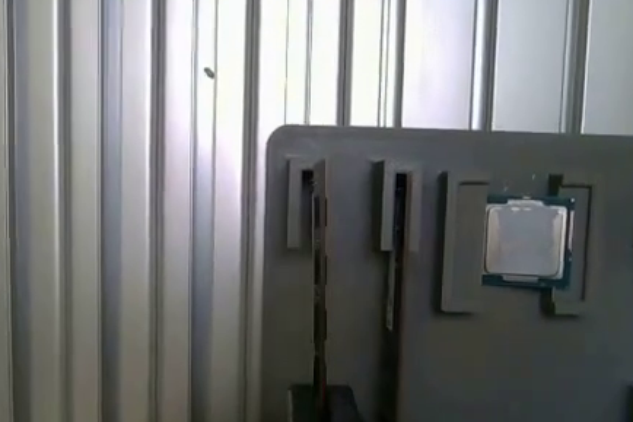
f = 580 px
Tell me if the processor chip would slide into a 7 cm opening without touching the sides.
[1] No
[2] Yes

[2]

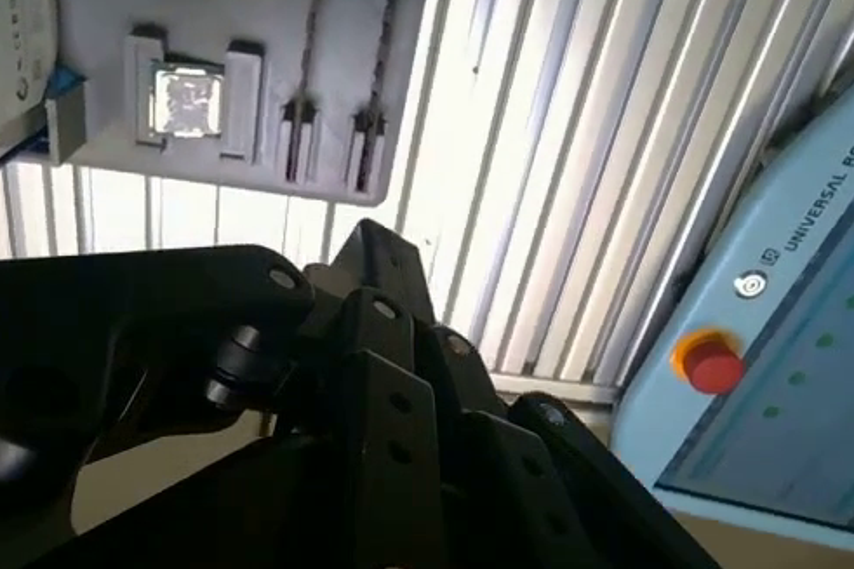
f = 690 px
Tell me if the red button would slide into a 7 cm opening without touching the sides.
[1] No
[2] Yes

[2]

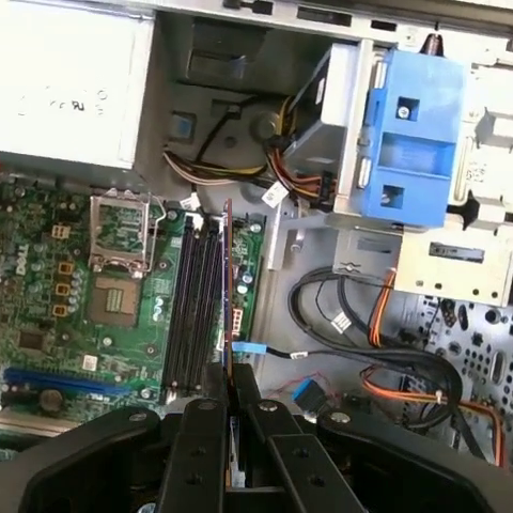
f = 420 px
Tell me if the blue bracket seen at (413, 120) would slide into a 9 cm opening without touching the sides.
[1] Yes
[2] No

[1]

